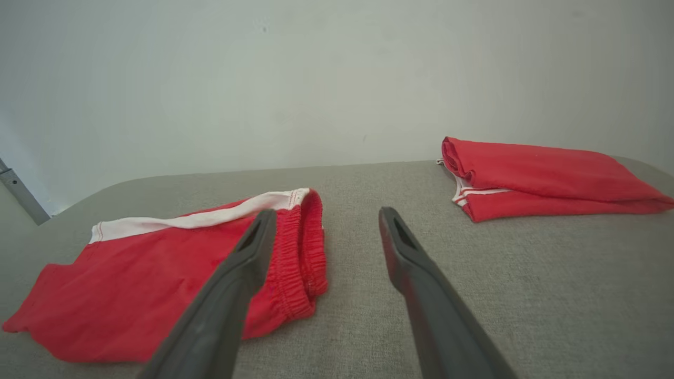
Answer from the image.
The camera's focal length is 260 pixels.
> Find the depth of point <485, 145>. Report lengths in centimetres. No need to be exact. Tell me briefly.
Point <485, 145> has a depth from the camera of 34 centimetres.
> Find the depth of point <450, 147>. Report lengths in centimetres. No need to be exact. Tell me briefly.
Point <450, 147> has a depth from the camera of 35 centimetres.
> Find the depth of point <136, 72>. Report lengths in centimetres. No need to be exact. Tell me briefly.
Point <136, 72> has a depth from the camera of 57 centimetres.
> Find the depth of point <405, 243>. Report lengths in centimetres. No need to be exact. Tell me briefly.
Point <405, 243> has a depth from the camera of 9 centimetres.
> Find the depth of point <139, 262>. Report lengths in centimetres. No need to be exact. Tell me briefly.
Point <139, 262> has a depth from the camera of 25 centimetres.
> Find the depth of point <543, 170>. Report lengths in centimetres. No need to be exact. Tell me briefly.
Point <543, 170> has a depth from the camera of 27 centimetres.
